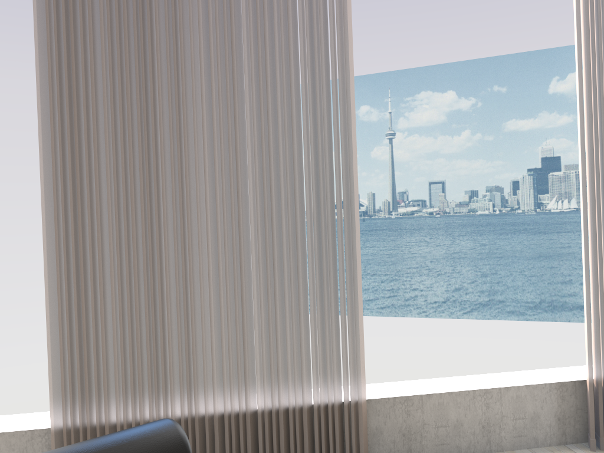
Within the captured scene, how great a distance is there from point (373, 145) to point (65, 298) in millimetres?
30749

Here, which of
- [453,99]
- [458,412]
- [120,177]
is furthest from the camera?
[453,99]

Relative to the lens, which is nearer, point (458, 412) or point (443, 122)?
point (458, 412)

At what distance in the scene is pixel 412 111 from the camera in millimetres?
30760

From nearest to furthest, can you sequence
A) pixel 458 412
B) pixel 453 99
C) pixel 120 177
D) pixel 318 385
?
pixel 120 177 → pixel 318 385 → pixel 458 412 → pixel 453 99

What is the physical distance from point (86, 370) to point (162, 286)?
38 cm

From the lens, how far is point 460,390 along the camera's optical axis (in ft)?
6.87

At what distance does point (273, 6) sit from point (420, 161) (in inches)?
1171

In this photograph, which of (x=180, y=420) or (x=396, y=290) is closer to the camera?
(x=180, y=420)

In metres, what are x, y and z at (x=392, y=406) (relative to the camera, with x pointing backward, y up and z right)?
(-2.05, -0.70, 0.35)

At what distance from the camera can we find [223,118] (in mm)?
1884

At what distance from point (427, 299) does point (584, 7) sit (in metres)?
29.7

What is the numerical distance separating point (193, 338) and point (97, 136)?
78cm

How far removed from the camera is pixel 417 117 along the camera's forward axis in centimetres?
3065

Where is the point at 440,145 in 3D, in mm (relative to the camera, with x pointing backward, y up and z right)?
(-30203, 4649, 8021)

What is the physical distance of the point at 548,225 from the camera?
28.2 m

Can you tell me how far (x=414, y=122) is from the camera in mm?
30733

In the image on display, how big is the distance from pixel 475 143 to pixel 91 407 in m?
30.1

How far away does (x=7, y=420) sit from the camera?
1.95 meters

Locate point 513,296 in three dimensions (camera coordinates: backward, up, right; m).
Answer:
(-28.95, -3.90, 11.70)

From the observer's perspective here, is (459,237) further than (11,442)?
Yes

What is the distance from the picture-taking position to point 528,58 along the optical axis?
28423 millimetres

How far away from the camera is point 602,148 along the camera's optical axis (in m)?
2.10
